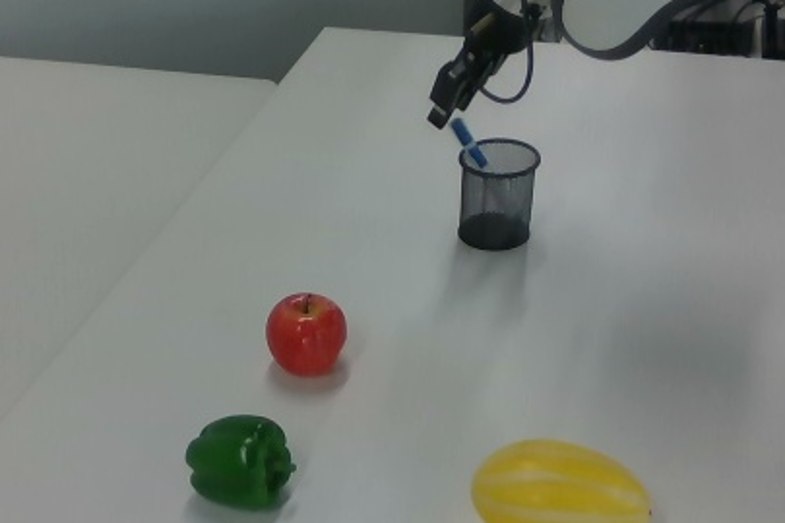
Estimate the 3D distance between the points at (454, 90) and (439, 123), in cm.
8.0
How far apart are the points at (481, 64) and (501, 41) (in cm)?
4.9
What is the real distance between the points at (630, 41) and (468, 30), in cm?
22.4
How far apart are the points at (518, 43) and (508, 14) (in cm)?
3.2
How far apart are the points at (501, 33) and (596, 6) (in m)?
0.184
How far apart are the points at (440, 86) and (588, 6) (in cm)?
24.3
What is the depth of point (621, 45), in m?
1.030
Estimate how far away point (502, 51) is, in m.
1.208
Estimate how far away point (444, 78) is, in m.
1.226
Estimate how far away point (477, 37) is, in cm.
120.6
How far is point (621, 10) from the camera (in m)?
1.006
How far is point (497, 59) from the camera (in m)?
1.261
